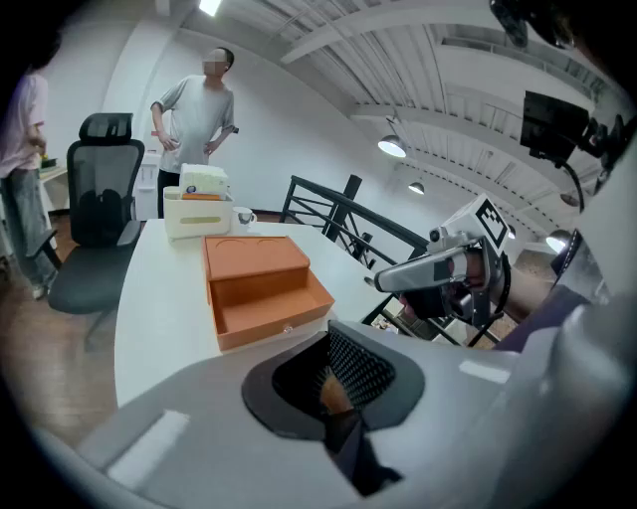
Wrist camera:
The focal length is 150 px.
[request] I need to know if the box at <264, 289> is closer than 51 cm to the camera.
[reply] Yes.
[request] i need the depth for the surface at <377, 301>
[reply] ~52.2 cm.
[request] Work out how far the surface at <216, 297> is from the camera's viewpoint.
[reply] ~30.5 cm.
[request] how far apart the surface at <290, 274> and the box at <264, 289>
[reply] ~8.1 cm.
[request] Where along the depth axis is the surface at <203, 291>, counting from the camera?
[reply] ~30.5 cm.
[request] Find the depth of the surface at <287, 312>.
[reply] ~36.3 cm.
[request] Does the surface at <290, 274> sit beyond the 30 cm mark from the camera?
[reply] Yes.
